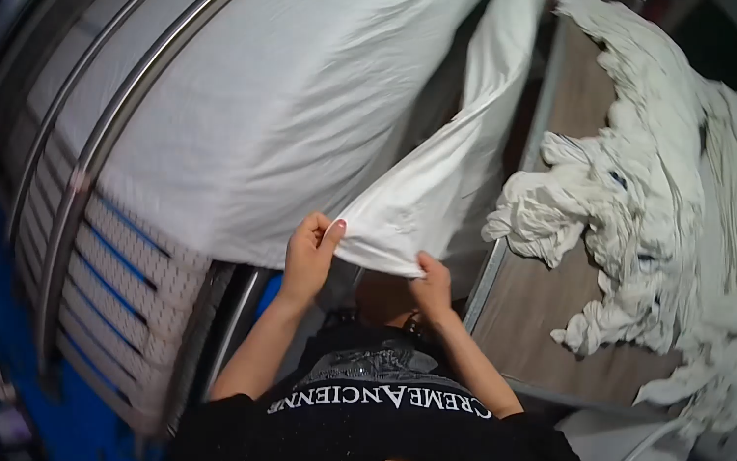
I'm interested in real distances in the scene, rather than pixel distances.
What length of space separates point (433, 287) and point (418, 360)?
4.73 inches

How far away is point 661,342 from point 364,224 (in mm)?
1277

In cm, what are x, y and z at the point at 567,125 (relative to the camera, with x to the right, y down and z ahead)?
(74.7, -40.3, 92.1)

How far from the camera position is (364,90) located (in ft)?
2.210

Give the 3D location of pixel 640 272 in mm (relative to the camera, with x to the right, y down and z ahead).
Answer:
(870, 147, 678)

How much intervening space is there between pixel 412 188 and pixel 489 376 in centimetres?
32.7

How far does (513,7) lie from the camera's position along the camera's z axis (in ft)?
2.497

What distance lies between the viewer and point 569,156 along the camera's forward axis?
83.7 cm

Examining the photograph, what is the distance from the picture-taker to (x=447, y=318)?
467 mm

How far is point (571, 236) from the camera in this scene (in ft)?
2.579

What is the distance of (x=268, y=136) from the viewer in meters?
0.483

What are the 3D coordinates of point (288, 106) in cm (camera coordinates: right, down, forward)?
(-14.7, -21.6, 49.4)

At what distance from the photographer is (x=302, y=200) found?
658mm

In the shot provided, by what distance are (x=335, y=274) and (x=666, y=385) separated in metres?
1.658

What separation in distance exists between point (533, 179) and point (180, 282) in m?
0.946

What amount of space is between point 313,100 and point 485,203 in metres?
1.178

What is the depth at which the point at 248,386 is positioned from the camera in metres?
0.330

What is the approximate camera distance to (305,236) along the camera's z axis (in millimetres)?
372
